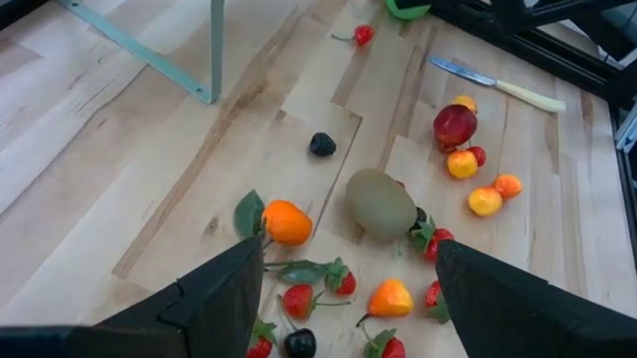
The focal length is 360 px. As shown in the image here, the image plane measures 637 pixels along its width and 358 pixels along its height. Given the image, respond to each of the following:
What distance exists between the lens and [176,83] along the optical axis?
1.228ft

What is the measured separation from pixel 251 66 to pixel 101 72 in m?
0.152

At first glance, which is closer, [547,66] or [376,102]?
[376,102]

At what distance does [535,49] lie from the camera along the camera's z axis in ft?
1.893

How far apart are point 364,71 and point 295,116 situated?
128 mm

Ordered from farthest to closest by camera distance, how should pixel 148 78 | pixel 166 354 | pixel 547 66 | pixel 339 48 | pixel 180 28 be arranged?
pixel 547 66 → pixel 339 48 → pixel 180 28 → pixel 148 78 → pixel 166 354

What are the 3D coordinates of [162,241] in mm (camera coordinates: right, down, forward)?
(-126, 51, 288)

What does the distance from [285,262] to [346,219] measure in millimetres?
76

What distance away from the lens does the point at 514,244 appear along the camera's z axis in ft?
1.257

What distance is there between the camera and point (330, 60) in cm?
45.8

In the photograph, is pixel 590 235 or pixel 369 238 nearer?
pixel 369 238

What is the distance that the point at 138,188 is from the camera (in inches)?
12.06

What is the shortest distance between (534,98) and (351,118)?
0.979ft

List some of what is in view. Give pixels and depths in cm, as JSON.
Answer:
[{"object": "fruit", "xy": [382, 204], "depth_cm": 31.8}]

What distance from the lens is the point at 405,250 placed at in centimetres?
34.1

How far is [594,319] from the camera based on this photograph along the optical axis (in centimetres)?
6.0

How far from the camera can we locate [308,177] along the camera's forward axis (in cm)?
35.7

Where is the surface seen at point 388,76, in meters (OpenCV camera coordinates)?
(0.091, -0.134, 0.473)
